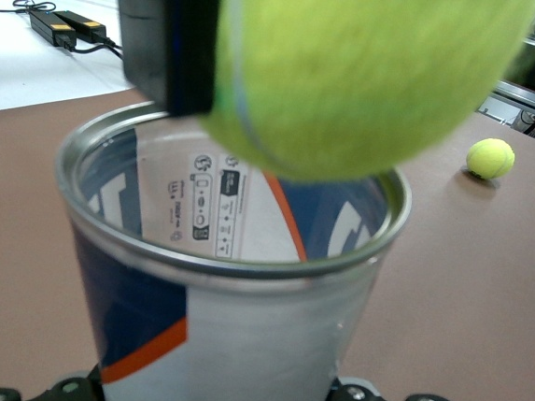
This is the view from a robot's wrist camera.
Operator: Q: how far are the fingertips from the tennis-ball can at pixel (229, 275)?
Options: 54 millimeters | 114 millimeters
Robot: 114 millimeters
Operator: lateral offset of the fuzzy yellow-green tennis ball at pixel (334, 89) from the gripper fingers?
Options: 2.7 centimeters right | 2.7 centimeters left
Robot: 2.7 centimeters right
